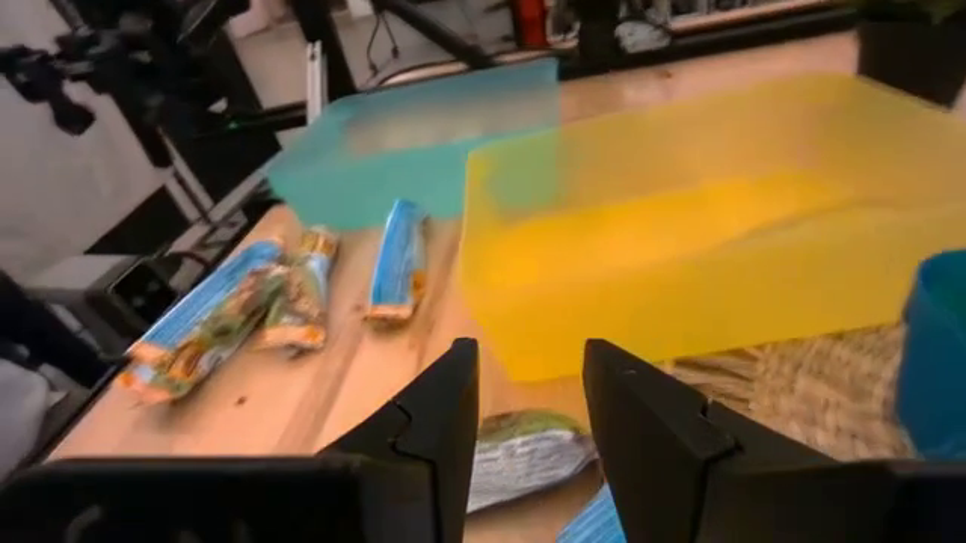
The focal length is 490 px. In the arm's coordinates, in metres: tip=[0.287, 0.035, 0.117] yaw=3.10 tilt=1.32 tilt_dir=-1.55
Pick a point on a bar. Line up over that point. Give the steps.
Bar: at (519, 451)
Spot straight below the gripper: below the image
Gap right in the image: about -0.019 m
Gap up in the image: about 0.048 m
Image right, in the arm's axes = (cos(yaw), sin(yaw)) = (cos(3.10), sin(3.10)) = (-0.999, 0.042)
Image up, in the arm's axes = (-sin(yaw), cos(yaw)) = (-0.042, -0.999)
Move = gap right * image right + gap up * image up = -0.019 * (-0.999, 0.042) + 0.048 * (-0.042, -0.999) = (0.017, -0.049) m
New position = tip + move = (0.287, 0.035) + (0.017, -0.049) = (0.304, -0.014) m
Distance to move = sqrt(0.017^2 + (-0.049)^2) = 0.052 m
Lined up to begin with (within 0.02 m)? 0.052 >= 0.02, so no
